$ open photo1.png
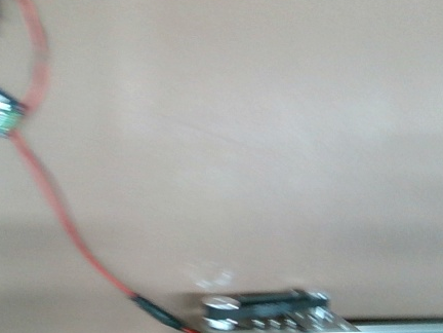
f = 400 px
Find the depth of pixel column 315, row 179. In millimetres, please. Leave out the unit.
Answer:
415
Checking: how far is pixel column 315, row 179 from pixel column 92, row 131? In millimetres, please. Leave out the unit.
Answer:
226
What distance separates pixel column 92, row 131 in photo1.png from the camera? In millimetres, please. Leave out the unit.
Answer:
371
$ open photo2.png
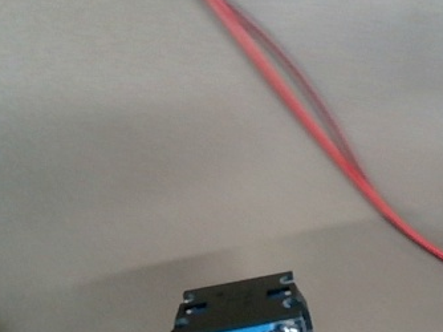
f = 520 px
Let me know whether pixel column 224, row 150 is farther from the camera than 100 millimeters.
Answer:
yes
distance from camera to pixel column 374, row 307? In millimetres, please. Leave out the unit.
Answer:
204
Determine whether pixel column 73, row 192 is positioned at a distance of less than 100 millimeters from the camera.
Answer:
no
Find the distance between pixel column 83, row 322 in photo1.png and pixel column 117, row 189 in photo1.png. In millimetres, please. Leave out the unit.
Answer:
132
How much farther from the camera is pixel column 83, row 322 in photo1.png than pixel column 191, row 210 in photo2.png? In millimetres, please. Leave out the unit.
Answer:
169
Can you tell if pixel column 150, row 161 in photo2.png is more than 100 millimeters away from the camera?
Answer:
yes
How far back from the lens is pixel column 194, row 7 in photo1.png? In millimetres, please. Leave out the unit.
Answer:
395
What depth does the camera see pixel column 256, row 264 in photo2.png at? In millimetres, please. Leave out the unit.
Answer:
198
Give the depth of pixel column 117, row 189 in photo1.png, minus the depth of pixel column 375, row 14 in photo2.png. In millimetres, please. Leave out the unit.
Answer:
192
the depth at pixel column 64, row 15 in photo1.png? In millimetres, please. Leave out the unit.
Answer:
369
